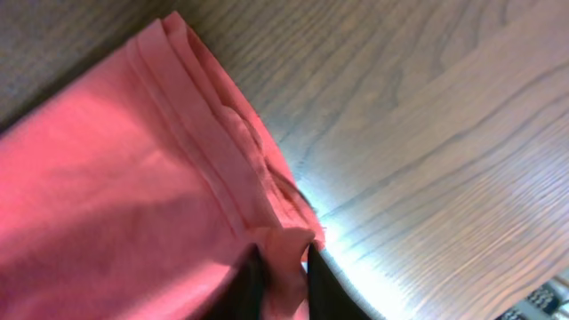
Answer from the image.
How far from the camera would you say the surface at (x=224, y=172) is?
0.165 m.

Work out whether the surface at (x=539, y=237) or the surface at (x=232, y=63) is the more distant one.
The surface at (x=539, y=237).

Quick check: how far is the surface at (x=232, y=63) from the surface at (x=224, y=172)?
0.060 m.

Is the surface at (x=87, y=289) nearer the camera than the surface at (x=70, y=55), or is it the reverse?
The surface at (x=70, y=55).

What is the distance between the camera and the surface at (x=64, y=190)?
0.152 m.

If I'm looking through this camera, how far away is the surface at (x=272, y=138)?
0.169 m.

